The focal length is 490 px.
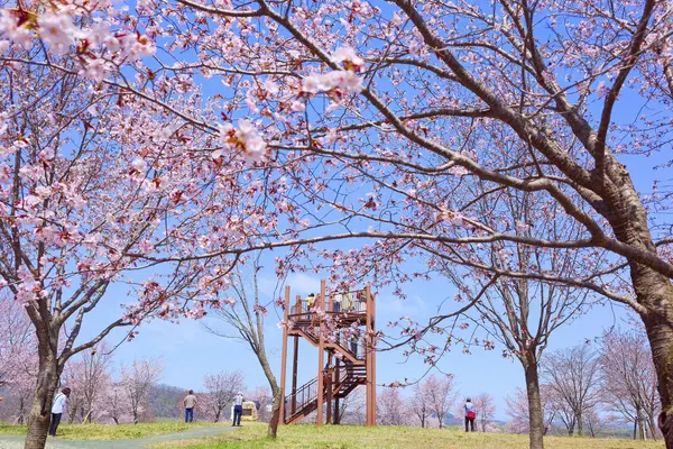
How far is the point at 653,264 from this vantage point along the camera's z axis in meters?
3.52

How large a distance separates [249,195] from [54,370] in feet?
15.5

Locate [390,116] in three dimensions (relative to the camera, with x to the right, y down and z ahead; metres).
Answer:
(0.34, -0.68, 3.06)

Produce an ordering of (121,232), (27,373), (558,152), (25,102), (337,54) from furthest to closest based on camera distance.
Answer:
(27,373)
(121,232)
(25,102)
(558,152)
(337,54)

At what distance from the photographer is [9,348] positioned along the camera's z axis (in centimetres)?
2452

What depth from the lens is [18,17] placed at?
6.23 feet

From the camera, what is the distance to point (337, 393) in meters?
19.4

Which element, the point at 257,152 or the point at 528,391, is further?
the point at 528,391

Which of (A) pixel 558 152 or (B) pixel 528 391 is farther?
(B) pixel 528 391

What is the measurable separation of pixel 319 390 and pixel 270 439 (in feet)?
19.4

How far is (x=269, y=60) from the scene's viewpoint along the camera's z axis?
465 cm

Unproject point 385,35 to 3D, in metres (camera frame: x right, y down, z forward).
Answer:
(0.50, -1.92, 4.97)

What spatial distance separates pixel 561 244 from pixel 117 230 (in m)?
5.62

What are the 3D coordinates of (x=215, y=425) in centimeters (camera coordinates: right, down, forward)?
(-426, 712, 1730)

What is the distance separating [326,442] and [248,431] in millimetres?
4863

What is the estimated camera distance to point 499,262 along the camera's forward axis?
7.94 meters

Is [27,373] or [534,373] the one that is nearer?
[534,373]

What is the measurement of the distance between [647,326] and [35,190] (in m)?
5.16

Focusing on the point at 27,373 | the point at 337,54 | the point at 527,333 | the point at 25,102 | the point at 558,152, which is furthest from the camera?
the point at 27,373

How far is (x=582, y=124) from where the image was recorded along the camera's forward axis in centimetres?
474

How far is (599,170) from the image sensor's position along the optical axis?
13.4ft

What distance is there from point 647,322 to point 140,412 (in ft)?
151

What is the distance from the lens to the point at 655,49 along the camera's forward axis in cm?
370
